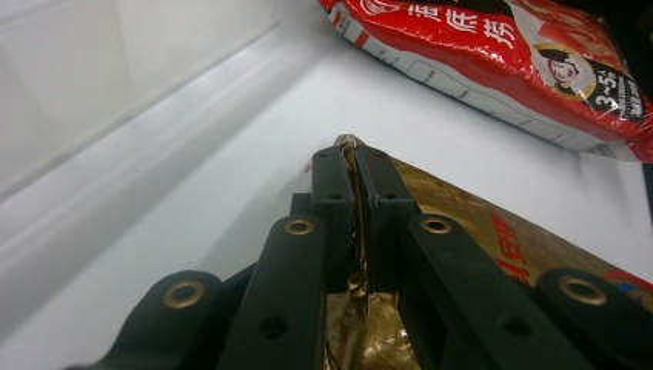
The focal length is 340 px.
### Which has more distance from the camera: the point at column 433, row 309 or the point at column 305, row 139?
the point at column 305, row 139

### What's the depth of the point at column 411, row 45 in this frame? Report lengths in inches.
6.6 inches

### Give me the depth of the point at column 584, row 225. Report lengths in inches.
6.9 inches

### camera to the point at column 416, row 284 distance pls
Report lengths in inches.
2.8 inches

### What's the z-distance of the point at column 128, row 272 from the camera? Report lengths in inches.
3.9 inches

### Quick check: how far is the point at column 584, row 225 from the point at column 416, row 284? Report lengths in inches.
6.2 inches

